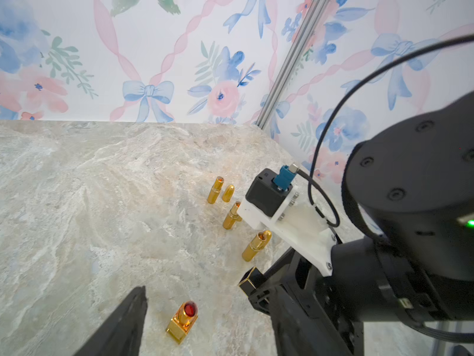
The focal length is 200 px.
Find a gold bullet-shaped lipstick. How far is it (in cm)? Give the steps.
Position in the image: (215, 189)
Endpoints: (210, 203), (220, 176)
Apparent size = sqrt((220 - 210)**2 + (203 - 176)**2) = 29 px
Real size ~ 6.0 cm
Depth = focal length * real size / apparent size = 200 * 6.0 / 29 = 41.4 cm
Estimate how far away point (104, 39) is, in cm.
43.1
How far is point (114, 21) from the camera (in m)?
0.419
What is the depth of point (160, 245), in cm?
32.3
